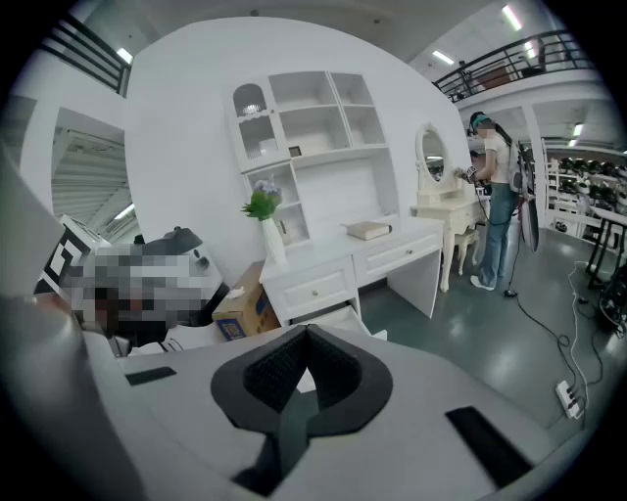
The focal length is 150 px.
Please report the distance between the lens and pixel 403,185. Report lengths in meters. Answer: 1.193 meters.
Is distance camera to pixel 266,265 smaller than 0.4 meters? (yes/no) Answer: No.
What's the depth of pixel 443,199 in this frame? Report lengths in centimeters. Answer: 116.1 centimeters.
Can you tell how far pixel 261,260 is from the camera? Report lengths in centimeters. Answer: 109.5 centimeters.
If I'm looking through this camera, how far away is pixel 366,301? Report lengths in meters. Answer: 1.296 meters.
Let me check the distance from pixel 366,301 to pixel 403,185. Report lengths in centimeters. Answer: 115.1 centimeters.
